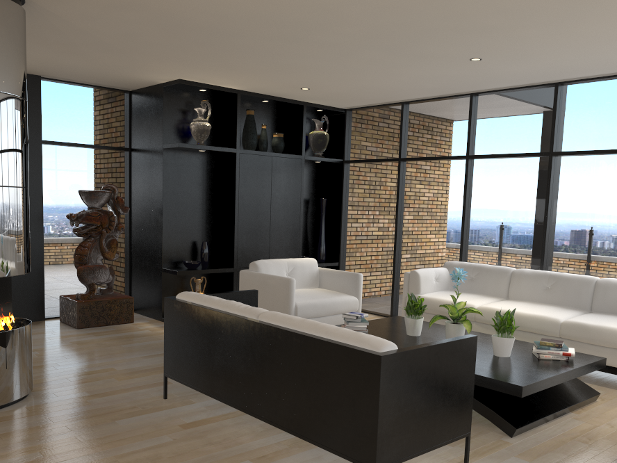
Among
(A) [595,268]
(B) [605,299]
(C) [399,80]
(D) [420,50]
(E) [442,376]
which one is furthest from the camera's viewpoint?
(C) [399,80]

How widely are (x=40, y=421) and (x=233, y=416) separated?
1.23m

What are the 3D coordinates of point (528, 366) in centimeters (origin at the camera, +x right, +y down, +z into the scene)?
(156, 95, 432)

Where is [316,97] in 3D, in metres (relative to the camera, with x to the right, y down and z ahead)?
(0.10, -1.64, 7.69)

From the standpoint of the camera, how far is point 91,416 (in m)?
3.95

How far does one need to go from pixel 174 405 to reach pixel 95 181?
13.2 ft

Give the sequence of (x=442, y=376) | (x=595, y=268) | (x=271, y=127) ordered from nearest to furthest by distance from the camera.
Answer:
(x=442, y=376) → (x=595, y=268) → (x=271, y=127)

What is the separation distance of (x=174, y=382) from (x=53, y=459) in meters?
1.54

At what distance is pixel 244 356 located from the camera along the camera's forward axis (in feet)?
11.9

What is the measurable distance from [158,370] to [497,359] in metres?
2.74

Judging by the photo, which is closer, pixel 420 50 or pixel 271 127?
pixel 420 50

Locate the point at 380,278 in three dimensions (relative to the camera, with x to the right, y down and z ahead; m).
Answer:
(0.95, 0.62, 8.12)

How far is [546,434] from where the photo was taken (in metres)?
3.94

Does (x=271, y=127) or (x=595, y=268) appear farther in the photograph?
(x=271, y=127)

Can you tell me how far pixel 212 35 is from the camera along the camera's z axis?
4.99 m

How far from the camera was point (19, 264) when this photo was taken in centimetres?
413

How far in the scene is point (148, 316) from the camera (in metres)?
7.40

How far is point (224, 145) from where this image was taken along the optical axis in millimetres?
7507

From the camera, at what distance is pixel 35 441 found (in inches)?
138

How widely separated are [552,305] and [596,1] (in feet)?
9.82

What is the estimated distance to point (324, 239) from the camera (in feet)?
28.1

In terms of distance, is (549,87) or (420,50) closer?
(420,50)

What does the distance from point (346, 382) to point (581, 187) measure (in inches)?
167
